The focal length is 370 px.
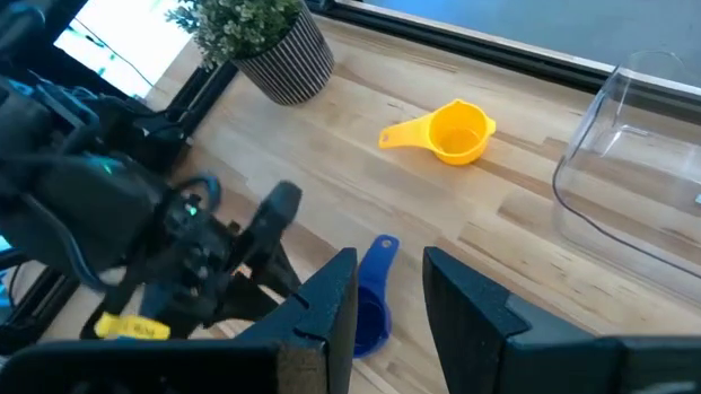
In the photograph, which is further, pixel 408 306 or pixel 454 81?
pixel 454 81

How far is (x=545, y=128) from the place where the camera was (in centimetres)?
42.9

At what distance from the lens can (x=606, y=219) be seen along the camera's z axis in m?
0.371

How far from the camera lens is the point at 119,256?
8.53 inches

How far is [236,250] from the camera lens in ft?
0.962

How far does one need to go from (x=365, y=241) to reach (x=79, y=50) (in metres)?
0.679

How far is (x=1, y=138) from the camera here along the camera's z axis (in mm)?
236

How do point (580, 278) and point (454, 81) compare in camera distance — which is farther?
point (454, 81)

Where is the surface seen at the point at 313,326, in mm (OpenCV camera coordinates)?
(-6, 22, 61)

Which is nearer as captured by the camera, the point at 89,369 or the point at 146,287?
the point at 89,369

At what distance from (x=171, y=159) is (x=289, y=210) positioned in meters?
0.443

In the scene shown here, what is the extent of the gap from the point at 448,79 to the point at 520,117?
0.374ft

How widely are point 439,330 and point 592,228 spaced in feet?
1.201

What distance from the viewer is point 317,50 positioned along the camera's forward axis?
536 mm

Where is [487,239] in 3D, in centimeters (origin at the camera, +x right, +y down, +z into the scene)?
(15.4, 4.8, 40.9)

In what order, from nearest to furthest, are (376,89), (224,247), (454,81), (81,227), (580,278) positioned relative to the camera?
(81,227)
(224,247)
(580,278)
(454,81)
(376,89)

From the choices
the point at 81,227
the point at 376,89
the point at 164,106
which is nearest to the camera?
the point at 81,227

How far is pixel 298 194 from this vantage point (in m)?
0.294

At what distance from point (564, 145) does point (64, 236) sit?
463mm

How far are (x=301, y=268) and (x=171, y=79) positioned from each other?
1.657 feet

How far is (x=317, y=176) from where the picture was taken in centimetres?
52.4

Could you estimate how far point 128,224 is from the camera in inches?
8.39

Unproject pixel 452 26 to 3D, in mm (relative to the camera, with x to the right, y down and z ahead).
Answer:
(145, -244, 519)
